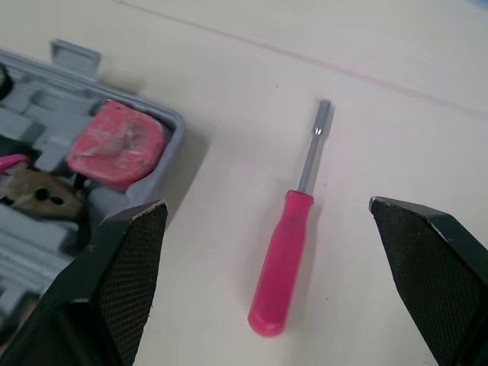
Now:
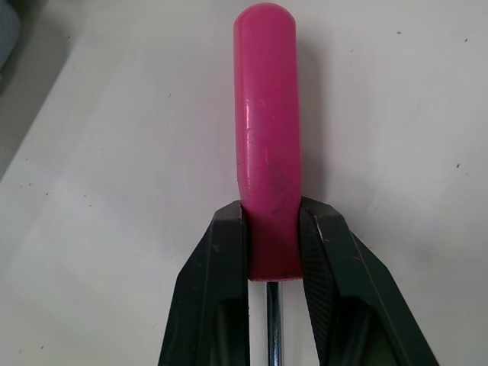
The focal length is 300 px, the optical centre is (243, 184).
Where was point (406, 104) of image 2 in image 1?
[335, 351]
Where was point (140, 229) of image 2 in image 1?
out of view
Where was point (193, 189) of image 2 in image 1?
out of view
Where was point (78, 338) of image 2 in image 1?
out of view
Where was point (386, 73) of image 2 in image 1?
[321, 332]
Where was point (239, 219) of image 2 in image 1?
on the gripper
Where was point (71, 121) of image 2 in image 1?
out of view
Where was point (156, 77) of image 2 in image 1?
[179, 342]
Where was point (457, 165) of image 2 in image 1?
out of view
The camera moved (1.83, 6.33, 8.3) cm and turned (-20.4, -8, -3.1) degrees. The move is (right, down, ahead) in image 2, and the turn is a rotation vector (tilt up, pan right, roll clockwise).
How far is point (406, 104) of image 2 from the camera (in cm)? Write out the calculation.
Same point in image 1: (335, 351)
Lens distortion: small
Corrected for the turn = (335, 351) rotated by (20.4, 8, 3.1) degrees = (363, 240)
Disparity in y = 240 - 104 = 136 px
Pixels from centre = 240 - 184 = 56 px
Depth = (focal length * move down - pixels from centre * move ahead) / disparity = (300 * 6.33 - 56 * 8.3) / 136 = (1899 - 464.8) / 136 = 1434.2 / 136 = 10.5 cm
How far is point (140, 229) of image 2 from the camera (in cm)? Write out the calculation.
Same point in image 1: out of view, so can't triangulate
Estimated depth: about 10.8 cm
